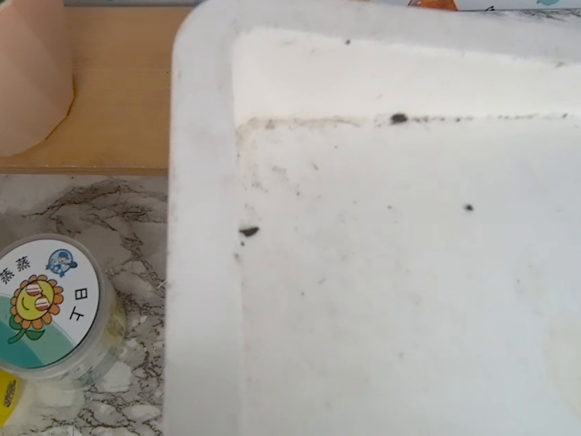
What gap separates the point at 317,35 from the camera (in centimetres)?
12.5

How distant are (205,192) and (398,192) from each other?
0.07 meters

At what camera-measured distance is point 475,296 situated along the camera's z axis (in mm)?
139

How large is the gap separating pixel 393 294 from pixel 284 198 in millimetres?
37

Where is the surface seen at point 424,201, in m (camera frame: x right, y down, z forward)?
(0.037, -0.005, 0.146)

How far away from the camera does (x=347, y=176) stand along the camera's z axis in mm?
143

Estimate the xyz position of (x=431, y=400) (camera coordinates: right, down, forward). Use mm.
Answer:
(32, 41, 125)

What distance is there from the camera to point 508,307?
0.14m

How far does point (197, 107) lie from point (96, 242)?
0.29m

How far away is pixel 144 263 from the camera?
1.187 ft

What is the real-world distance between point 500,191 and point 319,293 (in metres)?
0.07

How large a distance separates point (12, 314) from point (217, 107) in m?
0.22

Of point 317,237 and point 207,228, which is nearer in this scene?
point 207,228

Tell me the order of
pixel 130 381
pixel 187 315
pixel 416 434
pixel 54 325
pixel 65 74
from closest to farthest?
pixel 187 315 → pixel 416 434 → pixel 54 325 → pixel 65 74 → pixel 130 381

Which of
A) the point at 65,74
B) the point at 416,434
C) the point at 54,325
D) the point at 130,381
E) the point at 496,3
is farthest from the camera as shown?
the point at 496,3

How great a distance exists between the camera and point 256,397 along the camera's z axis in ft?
0.37

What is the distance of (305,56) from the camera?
12.9 cm

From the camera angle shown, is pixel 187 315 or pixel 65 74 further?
pixel 65 74

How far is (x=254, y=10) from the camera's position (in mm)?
120

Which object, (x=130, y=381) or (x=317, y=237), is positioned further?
(x=130, y=381)

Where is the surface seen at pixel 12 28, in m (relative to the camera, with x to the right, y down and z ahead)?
(-0.145, -0.092, 0.217)

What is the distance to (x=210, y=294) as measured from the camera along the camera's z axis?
8.9cm

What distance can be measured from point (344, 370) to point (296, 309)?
0.02 m
